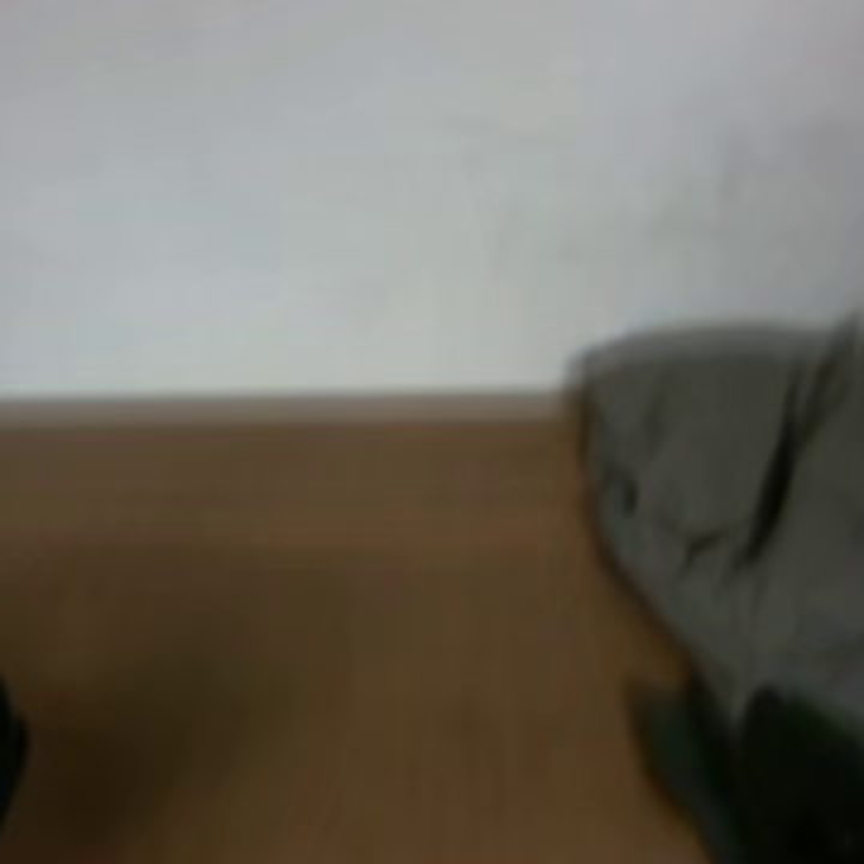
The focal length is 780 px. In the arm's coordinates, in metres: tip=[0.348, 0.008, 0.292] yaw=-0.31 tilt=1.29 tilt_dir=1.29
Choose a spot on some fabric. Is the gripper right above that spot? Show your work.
Fabric: at (776, 435)
Spot straight below the gripper: below the image
Error right in the image ≈ 0.214 m
Error up in the image ≈ 0.303 m
Image right, in the arm's axes = (cos(yaw), sin(yaw)) = (cos(-0.31), sin(-0.31)) = (0.952, -0.305)
Image up, in the arm's axes = (-sin(yaw), cos(yaw)) = (0.305, 0.952)
Move = error right × image right + error up × image up = 0.214 × (0.952, -0.305) + 0.303 × (0.305, 0.952) = (0.296, 0.223) m
New position = tip + move = (0.348, 0.008) + (0.296, 0.223) = (0.644, 0.231) m
Distance to move = √(0.296² + 0.223²) = 0.371 m
Lined up (within 0.02 m)? 0.371 ≥ 0.02, so no
